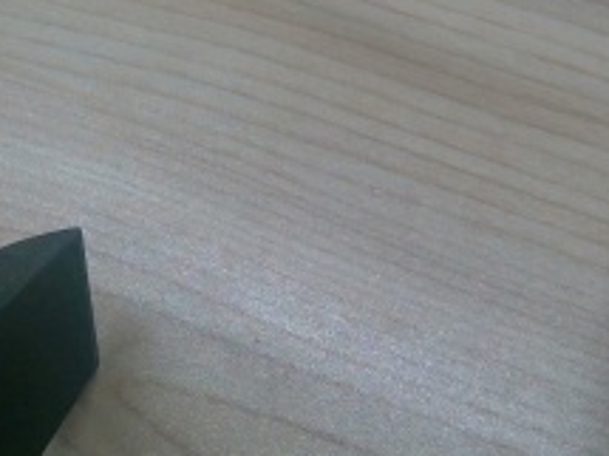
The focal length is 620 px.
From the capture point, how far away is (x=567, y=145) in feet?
0.221

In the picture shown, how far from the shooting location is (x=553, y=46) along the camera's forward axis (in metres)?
0.072

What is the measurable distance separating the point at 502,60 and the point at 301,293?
38 mm

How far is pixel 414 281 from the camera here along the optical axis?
2.41 inches

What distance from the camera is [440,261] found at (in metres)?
0.062

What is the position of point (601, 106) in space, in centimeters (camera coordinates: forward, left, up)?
(6.9, -3.4, 1.4)

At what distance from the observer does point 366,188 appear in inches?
2.48

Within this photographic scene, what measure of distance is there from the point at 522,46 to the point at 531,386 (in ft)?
0.136

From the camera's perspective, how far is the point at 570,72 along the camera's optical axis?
0.071m

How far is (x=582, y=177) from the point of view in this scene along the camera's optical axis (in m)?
0.066

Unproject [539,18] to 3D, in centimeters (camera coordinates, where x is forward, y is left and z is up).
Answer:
(7.4, -2.9, 2.6)

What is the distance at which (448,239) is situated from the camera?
0.063 m

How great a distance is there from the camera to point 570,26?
7.3cm

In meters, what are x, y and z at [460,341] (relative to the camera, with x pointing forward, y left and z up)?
(0.055, -0.014, -0.010)
